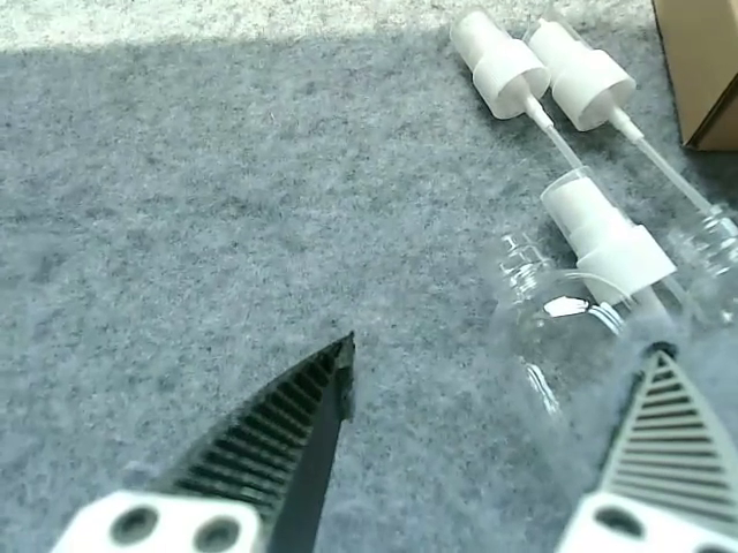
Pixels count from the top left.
distance from the spot at pixel (615, 151) to the spot at pixel (634, 163) (mm) = 8
distance the spot at pixel (230, 528) to the spot at pixel (189, 468) (mm) = 18
extra depth of the spot at pixel (615, 151) over the spot at pixel (189, 468) (mm) = 111
